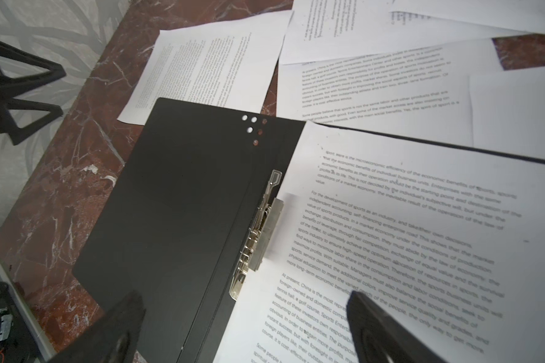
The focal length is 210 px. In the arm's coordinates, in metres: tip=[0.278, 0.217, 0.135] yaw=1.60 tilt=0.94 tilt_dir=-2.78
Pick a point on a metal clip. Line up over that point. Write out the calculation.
Metal clip: at (267, 215)
Where the gripper would land: (293, 287)
Offset right in the image ~ -0.014 m
Offset up in the image ~ 0.062 m
Image right, in the arm's axes = (cos(yaw), sin(yaw)) = (cos(1.60), sin(1.60)) = (-0.029, 1.000)
Image up, in the arm's axes = (-sin(yaw), cos(yaw)) = (-1.000, -0.029)
Move = offset right * image right + offset up * image up = -0.014 * (-0.029, 1.000) + 0.062 * (-1.000, -0.029) = (-0.062, -0.016) m
New position = tip + move = (0.278, 0.217) + (-0.062, -0.016) = (0.216, 0.201) m
Length of the move = sqrt((-0.062)**2 + (-0.016)**2) = 0.064 m
Lined up before moving (within 0.02 m)? 0.064 >= 0.02, so no
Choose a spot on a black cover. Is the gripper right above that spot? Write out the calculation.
Black cover: at (165, 241)
Where the gripper would land: (293, 287)
Offset right in the image ~ -0.161 m
Offset up in the image ~ 0.050 m
Image right, in the arm's axes = (cos(yaw), sin(yaw)) = (cos(1.60), sin(1.60)) = (-0.029, 1.000)
Image up, in the arm's axes = (-sin(yaw), cos(yaw)) = (-1.000, -0.029)
Move = offset right * image right + offset up * image up = -0.161 * (-0.029, 1.000) + 0.050 * (-1.000, -0.029) = (-0.045, -0.162) m
New position = tip + move = (0.278, 0.217) + (-0.045, -0.162) = (0.233, 0.055) m
Length of the move = sqrt((-0.045)**2 + (-0.162)**2) = 0.168 m
Lined up (within 0.02 m)? 0.168 >= 0.02, so no
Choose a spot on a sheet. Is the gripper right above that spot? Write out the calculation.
Sheet: at (402, 93)
Where the gripper would land: (293, 287)
Offset right in the image ~ 0.132 m
Offset up in the image ~ 0.172 m
Image right, in the arm's axes = (cos(yaw), sin(yaw)) = (cos(1.60), sin(1.60)) = (-0.029, 1.000)
Image up, in the arm's axes = (-sin(yaw), cos(yaw)) = (-1.000, -0.029)
Move = offset right * image right + offset up * image up = 0.132 * (-0.029, 1.000) + 0.172 * (-1.000, -0.029) = (-0.176, 0.127) m
New position = tip + move = (0.278, 0.217) + (-0.176, 0.127) = (0.102, 0.344) m
Length of the move = sqrt((-0.176)**2 + 0.127**2) = 0.217 m
Lined up (within 0.02 m)? 0.217 >= 0.02, so no
